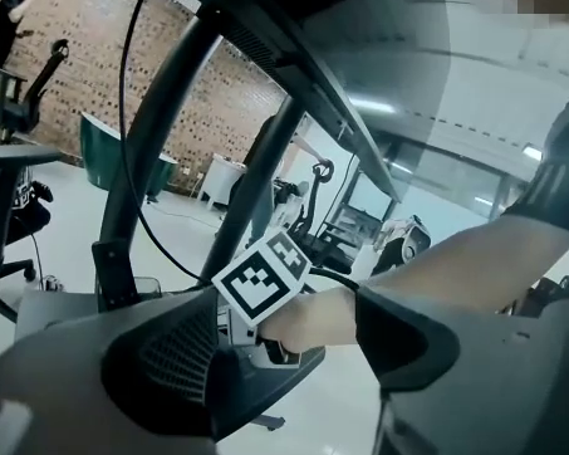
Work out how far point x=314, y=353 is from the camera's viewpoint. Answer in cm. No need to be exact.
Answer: 35 cm
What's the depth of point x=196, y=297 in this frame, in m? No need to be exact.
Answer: 0.07 m
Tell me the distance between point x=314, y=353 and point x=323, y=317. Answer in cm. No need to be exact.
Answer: 22 cm
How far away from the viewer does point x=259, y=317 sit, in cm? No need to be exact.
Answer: 18 cm
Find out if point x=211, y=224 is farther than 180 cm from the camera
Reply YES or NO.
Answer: YES
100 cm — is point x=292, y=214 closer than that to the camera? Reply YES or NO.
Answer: NO
